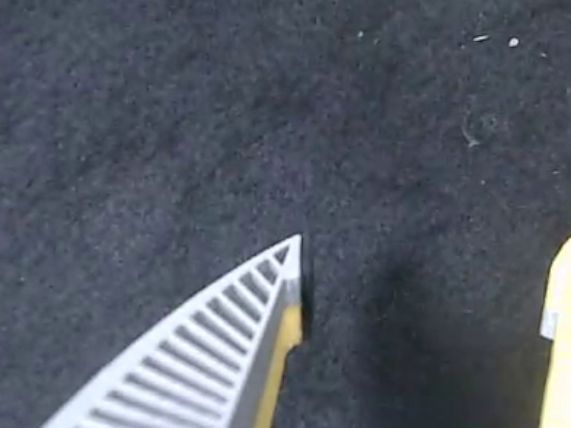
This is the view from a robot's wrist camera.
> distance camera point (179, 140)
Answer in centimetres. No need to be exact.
16 centimeters.
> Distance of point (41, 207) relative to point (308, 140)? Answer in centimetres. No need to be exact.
7 centimeters.
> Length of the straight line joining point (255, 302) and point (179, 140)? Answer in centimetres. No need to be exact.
6 centimeters.
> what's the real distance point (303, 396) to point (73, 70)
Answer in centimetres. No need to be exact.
9 centimeters.
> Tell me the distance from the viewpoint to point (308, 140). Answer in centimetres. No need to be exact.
15 centimeters.
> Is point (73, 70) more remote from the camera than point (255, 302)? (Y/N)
Y.
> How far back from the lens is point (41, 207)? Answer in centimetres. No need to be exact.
16 centimeters.
